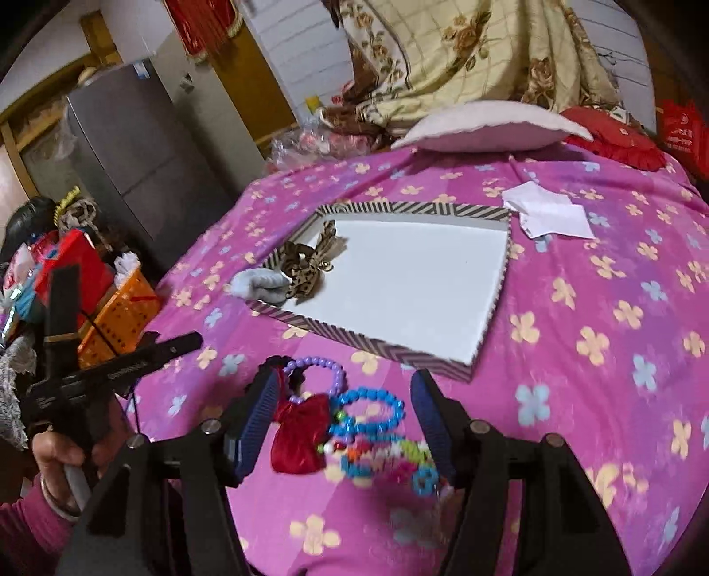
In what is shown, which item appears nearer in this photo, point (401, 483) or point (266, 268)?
point (401, 483)

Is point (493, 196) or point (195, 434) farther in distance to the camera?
point (493, 196)

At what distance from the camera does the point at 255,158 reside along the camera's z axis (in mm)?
1487

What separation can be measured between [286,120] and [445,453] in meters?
1.51

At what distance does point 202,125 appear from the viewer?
1.34 meters

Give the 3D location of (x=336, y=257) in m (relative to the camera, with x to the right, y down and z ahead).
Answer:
(-0.009, -0.068, 0.405)

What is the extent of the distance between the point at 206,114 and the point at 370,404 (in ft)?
6.28

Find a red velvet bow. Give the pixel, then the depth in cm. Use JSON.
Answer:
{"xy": [301, 434], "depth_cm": 21.2}

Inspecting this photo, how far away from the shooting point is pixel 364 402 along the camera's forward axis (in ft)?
0.78

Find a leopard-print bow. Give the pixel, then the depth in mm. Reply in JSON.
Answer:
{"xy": [310, 266], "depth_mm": 375}

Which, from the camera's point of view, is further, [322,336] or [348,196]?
[348,196]

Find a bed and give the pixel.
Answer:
(576,284)

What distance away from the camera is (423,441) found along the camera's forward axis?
0.602ft

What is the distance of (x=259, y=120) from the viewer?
1195mm

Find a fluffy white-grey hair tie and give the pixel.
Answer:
(262, 284)

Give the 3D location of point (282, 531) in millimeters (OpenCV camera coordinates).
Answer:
(-52, 198, 169)

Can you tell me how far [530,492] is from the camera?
5.2 cm

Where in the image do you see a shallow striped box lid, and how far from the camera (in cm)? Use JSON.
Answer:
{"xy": [372, 346], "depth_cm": 24.8}

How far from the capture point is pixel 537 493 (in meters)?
0.05

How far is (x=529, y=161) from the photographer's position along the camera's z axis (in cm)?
39.7

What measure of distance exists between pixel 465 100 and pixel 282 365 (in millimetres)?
865

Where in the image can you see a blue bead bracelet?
(377, 408)

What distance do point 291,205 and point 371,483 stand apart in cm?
62.9
